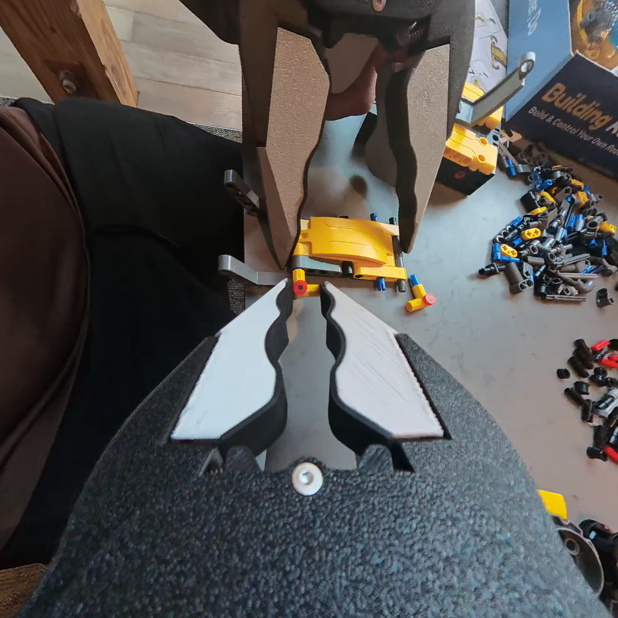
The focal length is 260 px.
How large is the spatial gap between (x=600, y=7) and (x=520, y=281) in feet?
0.965

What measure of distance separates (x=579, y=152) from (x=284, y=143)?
310 millimetres

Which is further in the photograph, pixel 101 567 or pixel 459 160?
pixel 459 160

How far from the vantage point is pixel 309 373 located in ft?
0.500

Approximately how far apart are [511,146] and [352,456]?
0.961ft

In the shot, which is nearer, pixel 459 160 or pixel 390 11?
pixel 390 11

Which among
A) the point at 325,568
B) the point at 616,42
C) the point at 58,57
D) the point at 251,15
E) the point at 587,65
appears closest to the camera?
the point at 325,568

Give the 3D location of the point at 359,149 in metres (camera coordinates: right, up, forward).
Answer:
(0.040, 0.123, 0.203)

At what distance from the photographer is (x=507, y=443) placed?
62 millimetres

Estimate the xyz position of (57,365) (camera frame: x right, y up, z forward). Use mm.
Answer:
(-187, -42, 198)

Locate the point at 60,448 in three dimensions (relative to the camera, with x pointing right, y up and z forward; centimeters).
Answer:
(-17.7, -10.0, 18.9)

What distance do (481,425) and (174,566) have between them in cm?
7.0

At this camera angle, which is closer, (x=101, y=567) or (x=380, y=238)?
(x=101, y=567)

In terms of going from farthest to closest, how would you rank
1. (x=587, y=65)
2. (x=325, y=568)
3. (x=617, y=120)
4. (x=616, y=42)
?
(x=616, y=42) → (x=617, y=120) → (x=587, y=65) → (x=325, y=568)

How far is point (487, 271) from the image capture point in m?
0.194

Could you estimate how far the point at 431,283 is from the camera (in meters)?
0.187

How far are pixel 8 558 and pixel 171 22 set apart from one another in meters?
1.584

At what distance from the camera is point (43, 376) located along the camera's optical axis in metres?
0.190

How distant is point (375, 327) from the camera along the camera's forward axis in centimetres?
10.0

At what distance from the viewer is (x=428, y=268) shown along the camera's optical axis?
190 mm

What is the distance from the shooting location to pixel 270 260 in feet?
0.539

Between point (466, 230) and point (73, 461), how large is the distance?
13.40 inches

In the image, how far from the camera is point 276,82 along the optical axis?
0.109m
